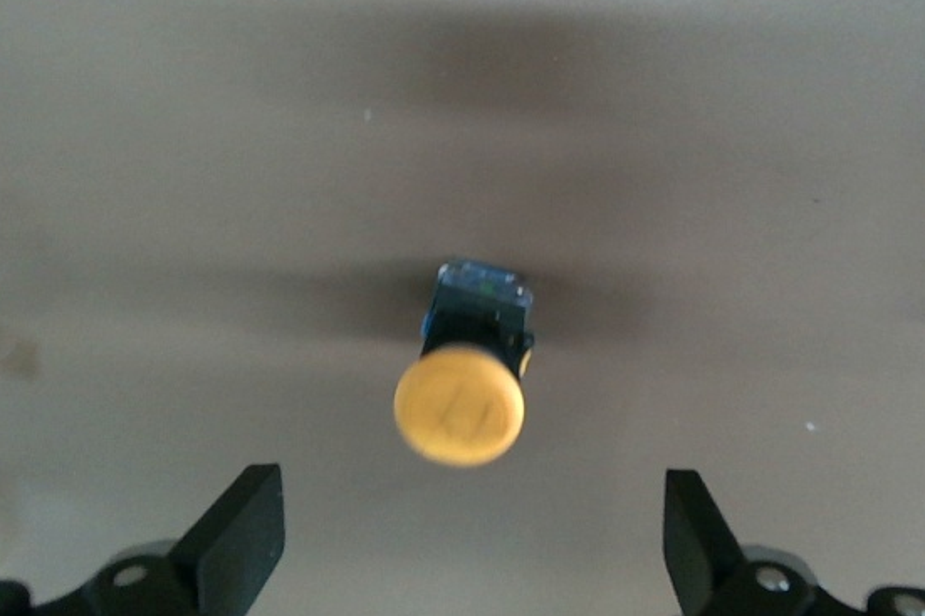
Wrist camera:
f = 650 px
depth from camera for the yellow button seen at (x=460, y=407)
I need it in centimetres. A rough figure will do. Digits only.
19
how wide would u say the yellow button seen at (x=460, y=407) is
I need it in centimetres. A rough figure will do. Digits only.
4
